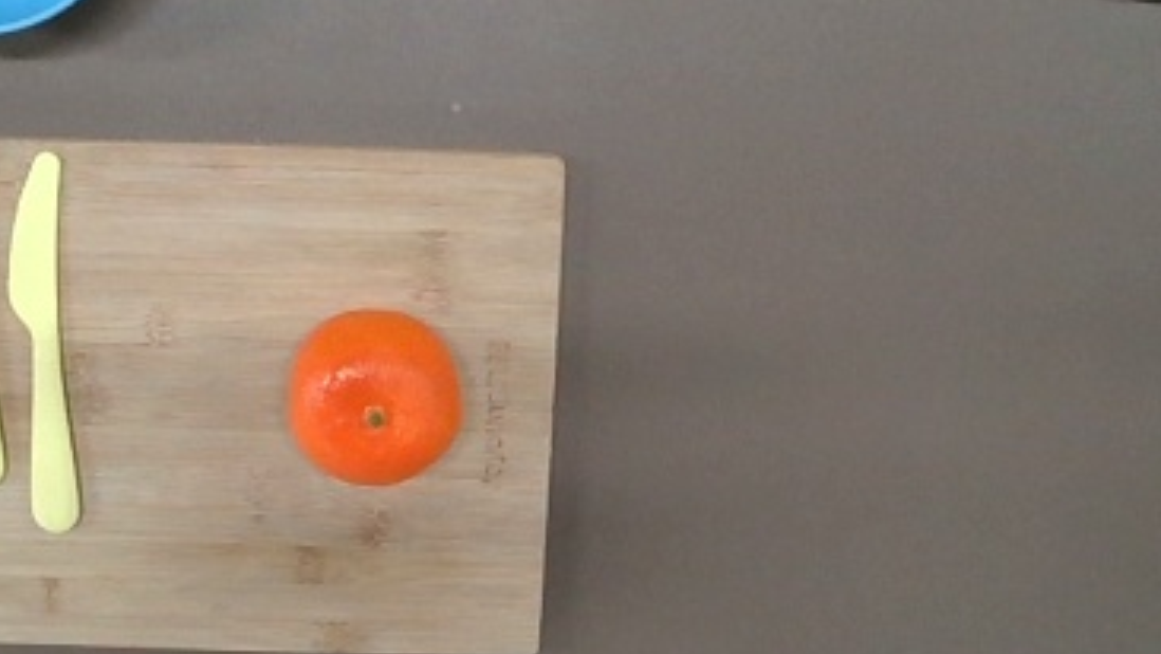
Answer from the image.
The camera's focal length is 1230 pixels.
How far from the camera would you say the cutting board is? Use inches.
21.6 inches
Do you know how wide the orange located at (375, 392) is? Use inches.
2.8 inches
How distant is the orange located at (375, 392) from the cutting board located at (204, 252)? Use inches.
4.3 inches
